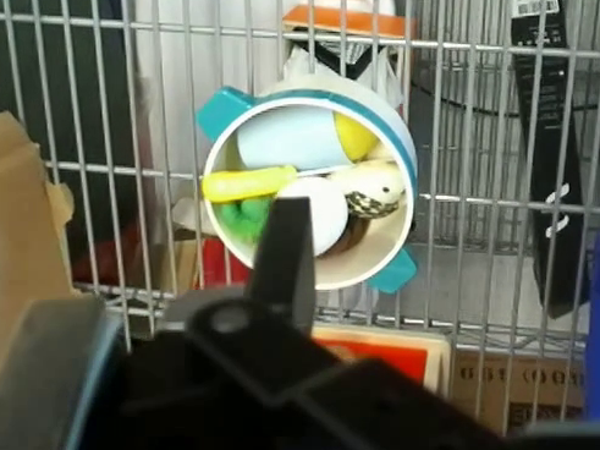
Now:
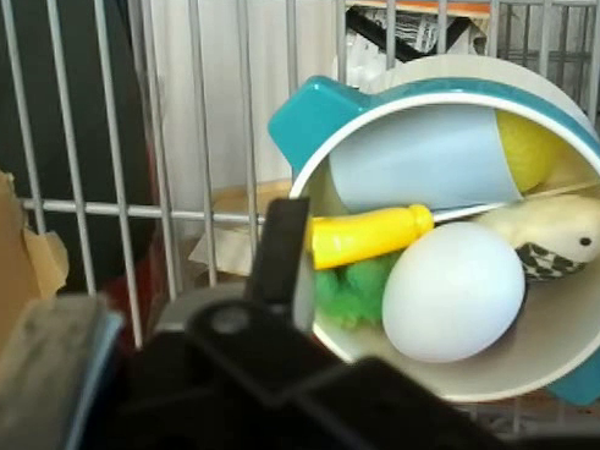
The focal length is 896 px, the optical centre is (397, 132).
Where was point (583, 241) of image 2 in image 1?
[384, 189]
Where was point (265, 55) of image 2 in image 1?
[231, 62]
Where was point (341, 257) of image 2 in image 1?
[238, 195]
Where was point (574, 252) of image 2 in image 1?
[381, 196]
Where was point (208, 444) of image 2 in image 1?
on the gripper
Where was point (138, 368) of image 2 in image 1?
on the gripper
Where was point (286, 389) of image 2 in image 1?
on the gripper
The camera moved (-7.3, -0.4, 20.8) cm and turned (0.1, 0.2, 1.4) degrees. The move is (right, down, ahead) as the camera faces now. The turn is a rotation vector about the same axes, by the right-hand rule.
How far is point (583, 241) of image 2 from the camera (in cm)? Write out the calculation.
Match in image 1: (384, 189)
Lens distortion: small
With the camera's turn undone = (384, 189) rotated by (-0.1, -0.2, -1.4) degrees = (382, 191)
Disparity in x = 382 − 583 = -201 px
Pixels from centre = 382 − 397 = -15 px
Depth = (focal length × move right − pixels from centre × move ahead) / disparity = (896 × (-7.3) − (-15) × 20.8) / (-201) = (-6540.8 − (-312)) / (-201) = -6228.8 / (-201) = 31.0 cm
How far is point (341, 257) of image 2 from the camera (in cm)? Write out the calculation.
Match in image 1: (238, 195)
Lens distortion: small
With the camera's turn undone = (238, 195) rotated by (-0.1, -0.2, -1.4) degrees = (236, 201)
Disparity in x = 236 − 341 = -105 px
Pixels from centre = 236 − 397 = -161 px
Depth = (focal length × move right − pixels from centre × move ahead) / disparity = (896 × (-7.3) − (-161) × 20.8) / (-105) = (-6540.8 − (-3348.8)) / (-105) = -3192 / (-105) = 30.4 cm
